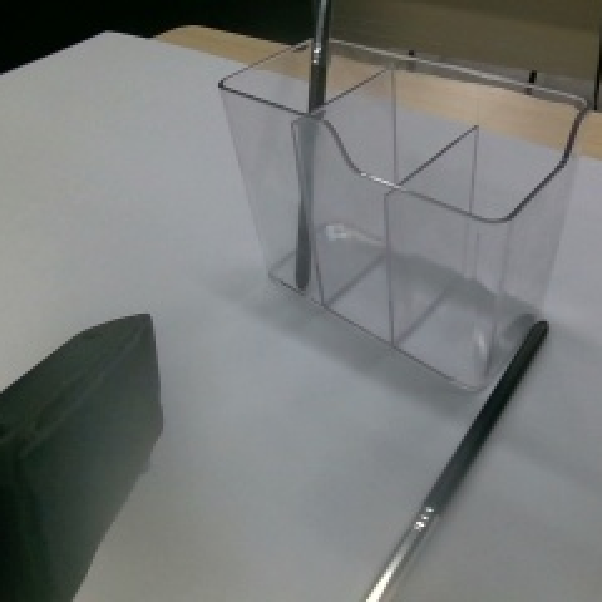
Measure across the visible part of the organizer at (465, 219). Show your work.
Real size ~ 11.3 cm
Edge pixels: (350, 322), (415, 59)
Size in the image = sqrt((415 - 350)**2 + (322 - 59)**2) = 271 px
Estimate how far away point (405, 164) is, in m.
0.247
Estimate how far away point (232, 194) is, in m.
0.336
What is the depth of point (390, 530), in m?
0.182
